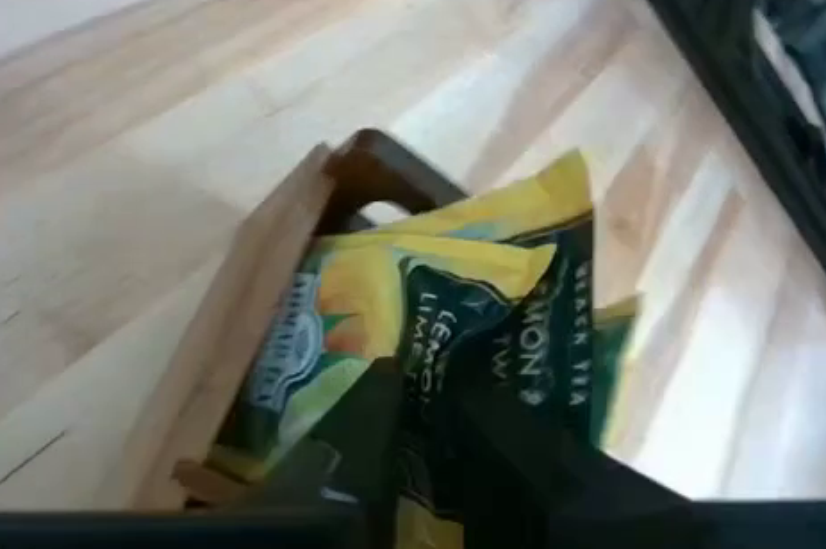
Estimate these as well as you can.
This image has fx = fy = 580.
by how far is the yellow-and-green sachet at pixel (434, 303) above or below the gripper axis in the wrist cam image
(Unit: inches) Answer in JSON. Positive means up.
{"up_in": 0.6}
